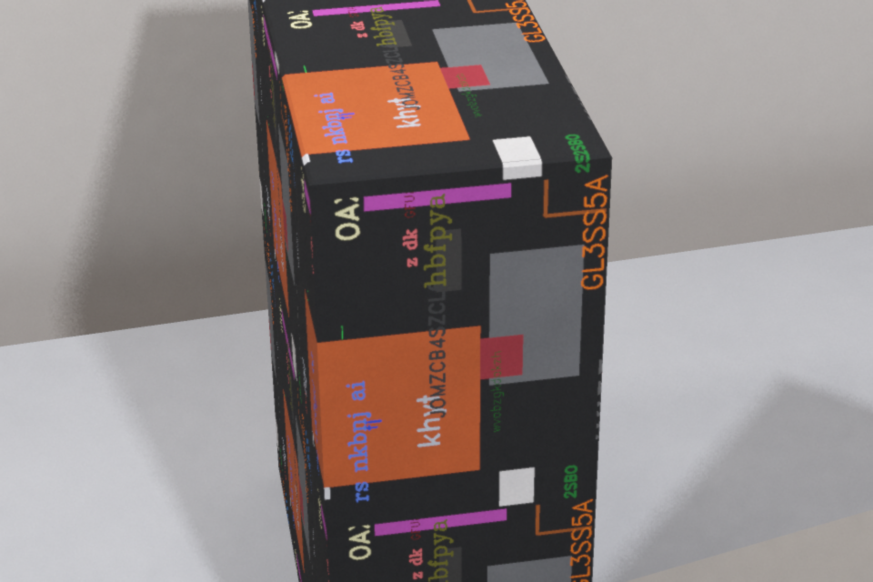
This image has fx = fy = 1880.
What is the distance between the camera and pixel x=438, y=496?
461 mm
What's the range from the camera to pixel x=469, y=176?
415 mm
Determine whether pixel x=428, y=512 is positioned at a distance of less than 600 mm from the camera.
yes
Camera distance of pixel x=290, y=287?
500 mm
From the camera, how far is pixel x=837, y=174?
822 mm
